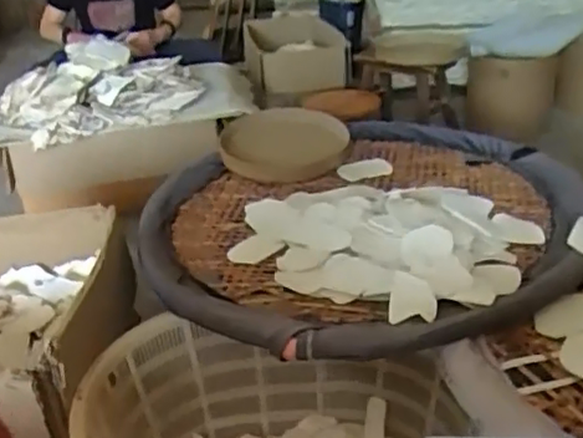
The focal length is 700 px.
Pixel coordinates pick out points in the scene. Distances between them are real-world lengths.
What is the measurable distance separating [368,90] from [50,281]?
1681 millimetres

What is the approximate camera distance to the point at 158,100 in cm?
245.3

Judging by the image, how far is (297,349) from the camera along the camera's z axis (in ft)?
3.41

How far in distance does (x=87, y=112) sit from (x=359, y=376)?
1.48 m

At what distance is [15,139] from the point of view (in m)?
2.30

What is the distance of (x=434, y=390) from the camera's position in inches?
45.40

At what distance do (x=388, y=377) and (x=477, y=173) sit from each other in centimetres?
54.2

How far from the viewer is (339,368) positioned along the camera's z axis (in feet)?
4.18

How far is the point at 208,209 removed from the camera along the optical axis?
1681 millimetres

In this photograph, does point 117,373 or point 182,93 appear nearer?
point 117,373

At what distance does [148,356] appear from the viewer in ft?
4.08

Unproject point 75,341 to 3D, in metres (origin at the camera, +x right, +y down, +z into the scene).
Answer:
(-0.431, 0.244, 1.387)

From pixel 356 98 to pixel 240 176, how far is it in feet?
3.85

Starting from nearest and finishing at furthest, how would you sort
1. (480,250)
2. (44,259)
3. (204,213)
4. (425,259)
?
(425,259), (480,250), (44,259), (204,213)

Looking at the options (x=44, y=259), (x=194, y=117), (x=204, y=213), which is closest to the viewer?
(x=44, y=259)

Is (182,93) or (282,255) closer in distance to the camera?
(282,255)

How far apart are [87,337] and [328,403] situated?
1.632 ft

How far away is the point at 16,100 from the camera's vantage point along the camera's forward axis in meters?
2.29

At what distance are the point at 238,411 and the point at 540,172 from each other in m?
0.80

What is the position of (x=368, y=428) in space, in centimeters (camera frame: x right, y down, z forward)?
(13.8, 37.6, 126.8)

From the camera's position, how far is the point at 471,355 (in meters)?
1.02

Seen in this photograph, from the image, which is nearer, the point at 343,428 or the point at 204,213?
the point at 343,428

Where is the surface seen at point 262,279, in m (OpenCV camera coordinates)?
(-0.051, 0.107, 1.252)
